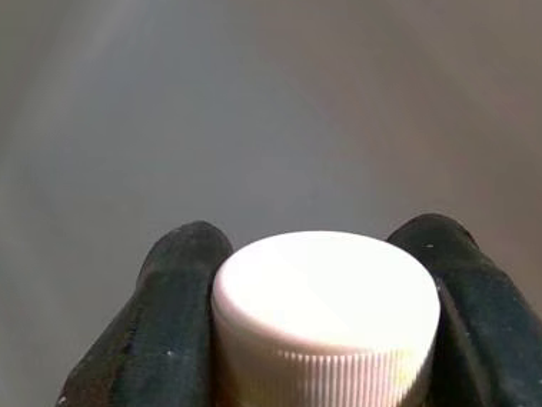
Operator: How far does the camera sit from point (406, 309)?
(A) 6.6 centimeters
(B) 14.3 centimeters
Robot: (A) 6.6 centimeters
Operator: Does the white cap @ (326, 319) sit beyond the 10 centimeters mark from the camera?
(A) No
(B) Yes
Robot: (A) No
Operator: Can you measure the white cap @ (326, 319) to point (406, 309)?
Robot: 1.0 centimeters.
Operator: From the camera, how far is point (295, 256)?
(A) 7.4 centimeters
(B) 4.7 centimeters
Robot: (A) 7.4 centimeters
